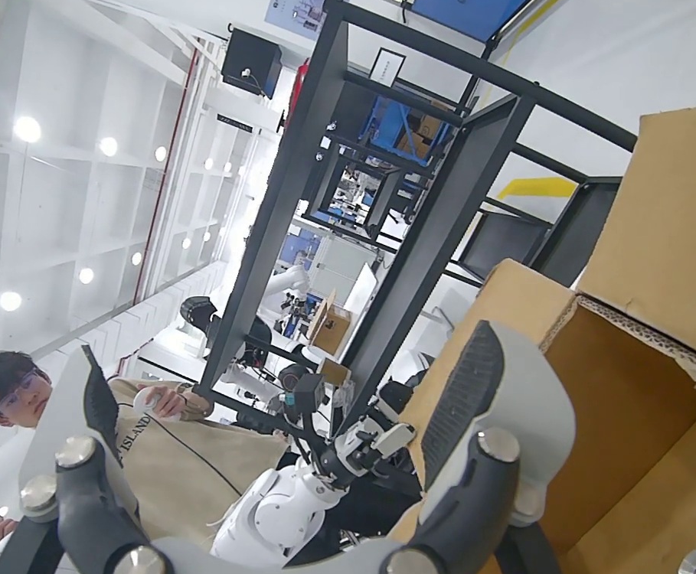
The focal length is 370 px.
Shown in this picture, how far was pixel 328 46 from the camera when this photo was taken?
23.83 inches

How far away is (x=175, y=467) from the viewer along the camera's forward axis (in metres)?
0.80

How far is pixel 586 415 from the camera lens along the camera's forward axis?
0.32 m

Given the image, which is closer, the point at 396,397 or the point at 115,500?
the point at 115,500

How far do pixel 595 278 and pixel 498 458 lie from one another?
0.24 metres

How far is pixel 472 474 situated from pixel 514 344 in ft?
0.11

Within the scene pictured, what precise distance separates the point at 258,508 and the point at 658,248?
51.3 centimetres

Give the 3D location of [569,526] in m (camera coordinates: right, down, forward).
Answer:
(0.201, 0.219, 0.344)

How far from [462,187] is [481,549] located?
0.72 m

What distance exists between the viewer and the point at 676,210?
215mm

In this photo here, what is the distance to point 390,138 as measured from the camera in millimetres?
2946

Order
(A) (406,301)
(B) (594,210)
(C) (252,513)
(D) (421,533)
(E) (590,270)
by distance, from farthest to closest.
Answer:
(B) (594,210) → (A) (406,301) → (C) (252,513) → (E) (590,270) → (D) (421,533)

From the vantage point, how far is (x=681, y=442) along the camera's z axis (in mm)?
317

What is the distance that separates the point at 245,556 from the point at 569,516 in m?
0.41

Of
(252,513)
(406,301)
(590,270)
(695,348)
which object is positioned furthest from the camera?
(406,301)

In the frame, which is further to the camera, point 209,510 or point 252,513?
point 209,510

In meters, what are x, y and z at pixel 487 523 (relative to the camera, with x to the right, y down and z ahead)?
(0.024, 0.042, 0.066)

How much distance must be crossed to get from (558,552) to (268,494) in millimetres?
343

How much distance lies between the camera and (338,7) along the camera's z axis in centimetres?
56.3

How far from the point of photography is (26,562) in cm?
5.8

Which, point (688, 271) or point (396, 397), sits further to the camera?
point (396, 397)

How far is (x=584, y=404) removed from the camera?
313mm

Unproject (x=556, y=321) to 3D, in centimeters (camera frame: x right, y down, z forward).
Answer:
(15.6, 2.8, 29.8)
